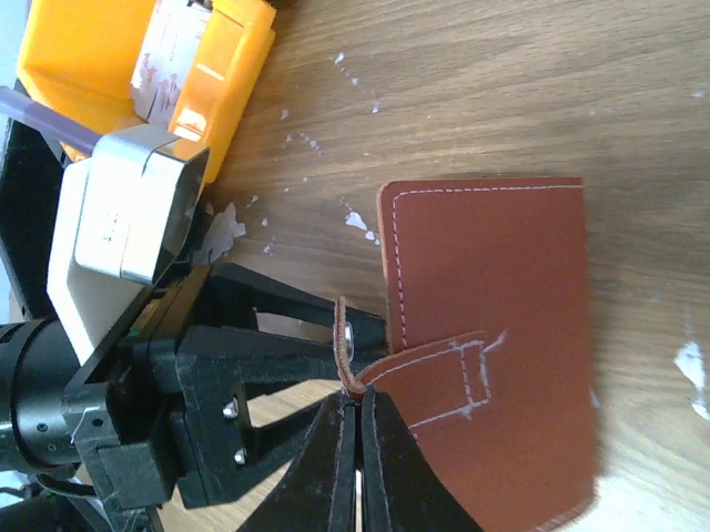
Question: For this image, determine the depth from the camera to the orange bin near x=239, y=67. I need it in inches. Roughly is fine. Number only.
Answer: 9

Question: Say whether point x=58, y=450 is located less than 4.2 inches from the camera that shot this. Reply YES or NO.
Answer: NO

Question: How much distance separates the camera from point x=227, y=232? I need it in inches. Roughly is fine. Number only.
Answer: 11

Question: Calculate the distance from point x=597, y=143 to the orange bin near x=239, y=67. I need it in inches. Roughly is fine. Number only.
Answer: 7

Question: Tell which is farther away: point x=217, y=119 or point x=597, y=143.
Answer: point x=217, y=119

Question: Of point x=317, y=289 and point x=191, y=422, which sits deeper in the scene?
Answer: point x=317, y=289

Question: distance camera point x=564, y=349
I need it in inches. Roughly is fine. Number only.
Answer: 5

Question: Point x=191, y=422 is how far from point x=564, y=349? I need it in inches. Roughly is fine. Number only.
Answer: 5

